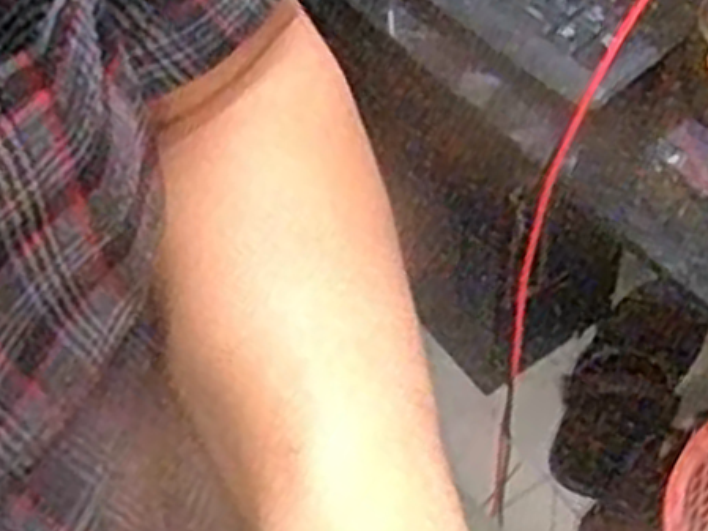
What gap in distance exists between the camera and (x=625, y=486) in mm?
1174

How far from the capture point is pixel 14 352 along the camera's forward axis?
0.947 feet

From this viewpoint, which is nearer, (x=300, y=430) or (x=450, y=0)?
(x=300, y=430)

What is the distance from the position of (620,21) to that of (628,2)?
21mm

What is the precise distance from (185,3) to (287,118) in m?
0.07

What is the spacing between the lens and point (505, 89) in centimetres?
61.9

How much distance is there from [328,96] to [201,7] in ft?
0.26

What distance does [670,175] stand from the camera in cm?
57.0

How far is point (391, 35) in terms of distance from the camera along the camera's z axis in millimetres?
650

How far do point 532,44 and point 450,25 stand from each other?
0.164 feet

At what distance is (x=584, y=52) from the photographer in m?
0.61

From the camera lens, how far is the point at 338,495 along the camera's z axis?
1.040 feet

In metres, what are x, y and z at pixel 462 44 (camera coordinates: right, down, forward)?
(0.060, -0.121, 0.639)

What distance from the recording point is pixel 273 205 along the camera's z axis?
0.38 meters

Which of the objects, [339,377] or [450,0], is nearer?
[339,377]

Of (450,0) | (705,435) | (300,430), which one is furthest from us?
(705,435)

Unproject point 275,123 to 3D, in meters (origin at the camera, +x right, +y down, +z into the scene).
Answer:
(-0.025, -0.046, 0.390)

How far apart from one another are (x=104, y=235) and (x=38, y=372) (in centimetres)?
3.7

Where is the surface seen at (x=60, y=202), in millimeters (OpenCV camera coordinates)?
(-64, -14, 271)

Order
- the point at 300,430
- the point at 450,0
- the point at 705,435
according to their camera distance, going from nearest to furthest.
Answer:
the point at 300,430 → the point at 450,0 → the point at 705,435

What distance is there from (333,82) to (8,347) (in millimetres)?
174

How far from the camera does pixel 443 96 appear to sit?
2.096 ft
